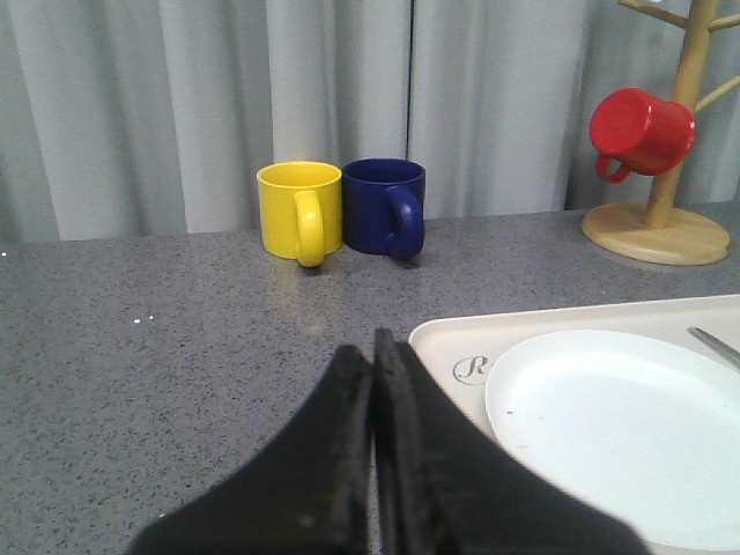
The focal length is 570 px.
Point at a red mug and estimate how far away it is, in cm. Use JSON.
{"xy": [643, 132], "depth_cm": 51.5}
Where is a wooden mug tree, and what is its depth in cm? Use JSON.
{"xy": [653, 231], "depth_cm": 62.3}
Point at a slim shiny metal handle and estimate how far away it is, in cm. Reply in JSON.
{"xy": [718, 346], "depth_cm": 44.4}
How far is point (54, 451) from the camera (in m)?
0.353
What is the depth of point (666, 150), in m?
0.533
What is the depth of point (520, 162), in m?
0.679
